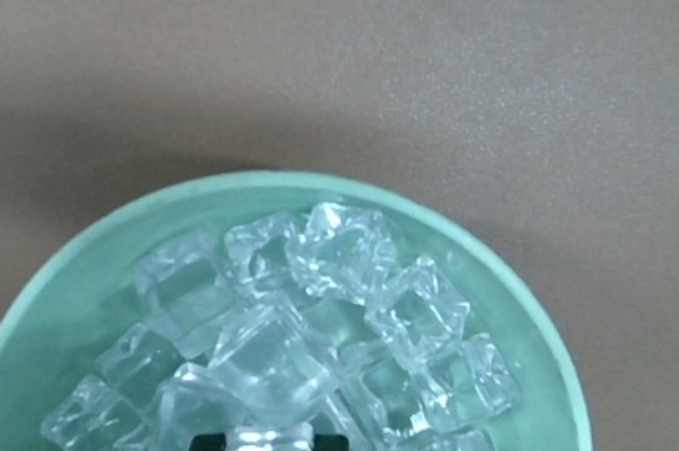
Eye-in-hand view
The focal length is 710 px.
Q: how wide the ice chunk at 277,366 is?
A: 2.9 centimetres
Q: Distance of the bowl at 79,302 relative to the ice chunk at 277,366?
A: 5.0 centimetres
